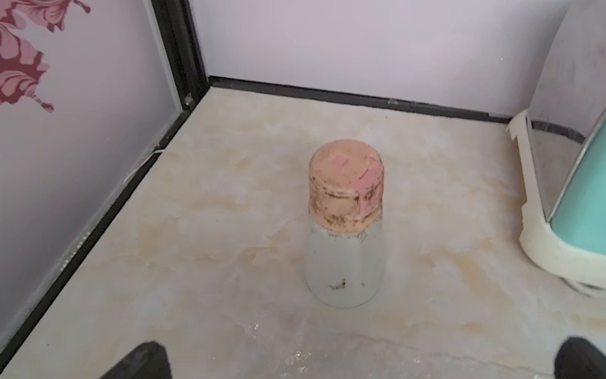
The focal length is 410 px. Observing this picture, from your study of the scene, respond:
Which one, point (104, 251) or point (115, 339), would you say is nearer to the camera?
point (115, 339)

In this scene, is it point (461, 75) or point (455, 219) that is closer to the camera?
point (455, 219)

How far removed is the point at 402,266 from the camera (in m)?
0.33

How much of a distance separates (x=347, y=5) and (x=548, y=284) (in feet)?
1.09

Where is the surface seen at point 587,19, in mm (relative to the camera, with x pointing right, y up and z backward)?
(219, 122, -276)

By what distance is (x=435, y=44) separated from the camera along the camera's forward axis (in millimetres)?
446

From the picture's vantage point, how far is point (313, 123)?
0.46m

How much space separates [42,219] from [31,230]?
12mm

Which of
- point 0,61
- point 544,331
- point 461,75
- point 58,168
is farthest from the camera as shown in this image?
point 461,75

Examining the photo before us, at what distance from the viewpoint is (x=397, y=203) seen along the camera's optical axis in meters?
0.38

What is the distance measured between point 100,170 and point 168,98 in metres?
0.12

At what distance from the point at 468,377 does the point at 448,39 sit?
326 mm

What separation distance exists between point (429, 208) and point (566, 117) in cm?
13.6

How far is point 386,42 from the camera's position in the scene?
460 millimetres

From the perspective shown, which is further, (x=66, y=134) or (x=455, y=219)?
(x=66, y=134)

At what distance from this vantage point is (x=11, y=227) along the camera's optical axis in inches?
14.41

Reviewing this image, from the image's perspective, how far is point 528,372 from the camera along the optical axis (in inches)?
10.78

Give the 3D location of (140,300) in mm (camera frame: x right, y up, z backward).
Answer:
(-118, -75, -336)

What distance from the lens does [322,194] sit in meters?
0.25

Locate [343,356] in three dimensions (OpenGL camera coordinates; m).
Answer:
(0.031, -0.105, -0.294)

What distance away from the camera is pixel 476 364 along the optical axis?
28.1cm

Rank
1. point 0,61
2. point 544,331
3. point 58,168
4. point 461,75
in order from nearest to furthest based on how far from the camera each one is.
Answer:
point 544,331
point 0,61
point 58,168
point 461,75

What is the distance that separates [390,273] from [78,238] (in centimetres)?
29.7
